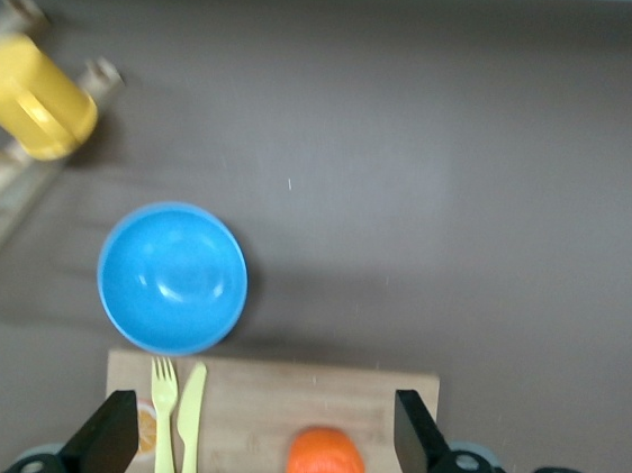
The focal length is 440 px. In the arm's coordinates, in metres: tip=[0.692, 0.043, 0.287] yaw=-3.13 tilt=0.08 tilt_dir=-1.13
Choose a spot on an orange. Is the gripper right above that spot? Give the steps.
Orange: at (325, 465)
Where the gripper would land: (294, 292)
Gap right in the image ≈ 0.026 m
Gap up in the image ≈ -0.145 m
Image right, in the arm's axes = (cos(yaw), sin(yaw)) = (cos(-3.13), sin(-3.13)) = (-1.000, -0.012)
Image up, in the arm's axes = (-sin(yaw), cos(yaw)) = (0.012, -1.000)
Move = gap right × image right + gap up × image up = 0.026 × (-1.000, -0.012) + (-0.145) × (0.012, -1.000) = (-0.028, 0.145) m
Goal = tip + move = (0.692, 0.043) + (-0.028, 0.145) = (0.664, 0.188) m
Distance to move = √((-0.028)² + 0.145²) = 0.148 m
Lined up (within 0.02 m)? 0.148 ≥ 0.02, so no
